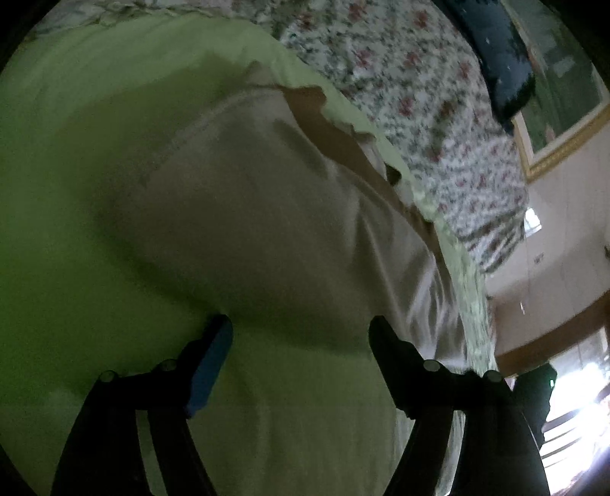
**In this picture, how far from the camera is the point at (x=444, y=246)? (in centimetres) Digits only.**
50.4

**Depth comparison between the point at (x=153, y=205) and the point at (x=278, y=169): which is farther?**
point at (x=278, y=169)

**How far does the camera sit from the point at (x=215, y=158)? (in centimetres) Digits only.**
13.0

**What's the distance between the point at (x=215, y=158) and the point at (x=217, y=76)? (in centimetres) Digits only.**
14.2

**Please report the distance between the lens and the point at (x=260, y=405). (in centimetres) Digits only.**
9.4

**Depth of the point at (x=270, y=309) from the viewer? (in centimetres) Digits only.**
12.2

**From the camera, how far is the point at (x=217, y=76)? (in centimetres) Digits only.**
18.2

**Using depth, how far is the point at (x=278, y=169) from the point at (x=270, y=309)? (in centimetres) Digits only.**
9.3

